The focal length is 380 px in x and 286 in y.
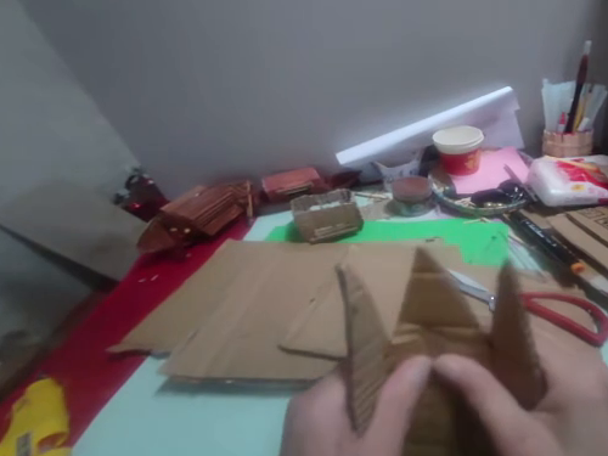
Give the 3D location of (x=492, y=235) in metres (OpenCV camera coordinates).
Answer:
(0.229, 0.021, 0.448)

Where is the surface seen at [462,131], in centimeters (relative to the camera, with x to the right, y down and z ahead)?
(22.0, -17.9, 49.2)

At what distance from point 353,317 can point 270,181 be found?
46.9 cm

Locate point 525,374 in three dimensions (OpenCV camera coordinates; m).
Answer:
(0.104, 0.093, 0.182)

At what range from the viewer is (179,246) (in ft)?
1.928

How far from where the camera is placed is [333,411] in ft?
0.698

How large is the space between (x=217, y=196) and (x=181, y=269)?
0.130 meters

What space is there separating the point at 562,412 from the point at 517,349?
0.034m

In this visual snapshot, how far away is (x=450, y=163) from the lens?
0.527m

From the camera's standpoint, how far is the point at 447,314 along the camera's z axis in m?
0.208

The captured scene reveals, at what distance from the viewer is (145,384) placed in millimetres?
444

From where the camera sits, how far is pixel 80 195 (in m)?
1.661

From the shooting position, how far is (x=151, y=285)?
0.581m

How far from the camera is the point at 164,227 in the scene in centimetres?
60.9

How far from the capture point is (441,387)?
22.1 cm

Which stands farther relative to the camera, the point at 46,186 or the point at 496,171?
the point at 46,186

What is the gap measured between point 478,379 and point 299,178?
1.583 ft

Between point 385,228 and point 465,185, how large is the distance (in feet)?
0.466

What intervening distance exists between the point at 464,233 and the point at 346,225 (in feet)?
0.530
